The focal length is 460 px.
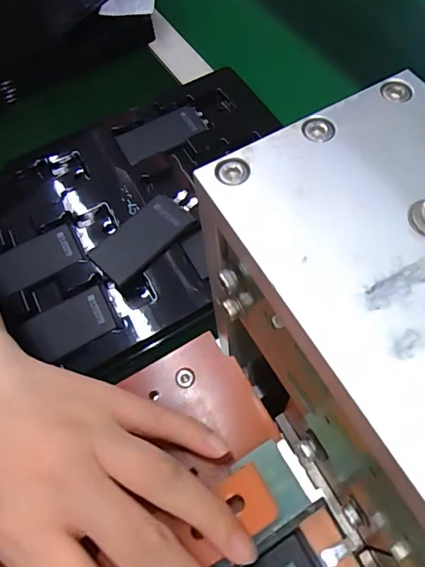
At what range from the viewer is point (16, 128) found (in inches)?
18.12

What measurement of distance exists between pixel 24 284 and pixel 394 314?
13.07 inches

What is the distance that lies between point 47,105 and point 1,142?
6.1 centimetres

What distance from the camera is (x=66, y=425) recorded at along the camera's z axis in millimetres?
198

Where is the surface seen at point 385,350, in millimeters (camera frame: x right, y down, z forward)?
(39, 15, 105)

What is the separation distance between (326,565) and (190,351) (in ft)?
0.351

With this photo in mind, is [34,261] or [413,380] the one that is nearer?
[413,380]

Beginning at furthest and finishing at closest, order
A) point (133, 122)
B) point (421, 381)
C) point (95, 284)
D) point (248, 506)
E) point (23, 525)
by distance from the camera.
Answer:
point (133, 122) > point (95, 284) > point (248, 506) > point (23, 525) > point (421, 381)

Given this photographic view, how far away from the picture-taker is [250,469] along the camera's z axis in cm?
21.2

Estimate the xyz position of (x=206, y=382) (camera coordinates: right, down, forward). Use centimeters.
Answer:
(-0.3, 4.9, 24.2)

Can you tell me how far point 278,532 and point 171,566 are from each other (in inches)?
1.90

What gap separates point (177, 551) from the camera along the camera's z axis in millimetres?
183

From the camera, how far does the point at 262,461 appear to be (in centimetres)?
21.6

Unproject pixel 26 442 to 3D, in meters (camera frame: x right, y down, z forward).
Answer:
(-0.072, 0.061, 0.192)

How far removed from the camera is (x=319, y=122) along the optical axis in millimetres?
137

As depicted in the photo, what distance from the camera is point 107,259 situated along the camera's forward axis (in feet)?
1.229

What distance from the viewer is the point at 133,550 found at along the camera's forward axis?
0.182m

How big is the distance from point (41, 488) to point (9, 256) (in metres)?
0.259

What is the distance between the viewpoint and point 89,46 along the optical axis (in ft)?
1.631

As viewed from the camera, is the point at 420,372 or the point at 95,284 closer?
the point at 420,372

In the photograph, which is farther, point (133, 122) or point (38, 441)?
point (133, 122)

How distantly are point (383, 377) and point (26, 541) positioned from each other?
147 millimetres

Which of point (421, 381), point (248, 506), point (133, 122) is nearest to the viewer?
point (421, 381)
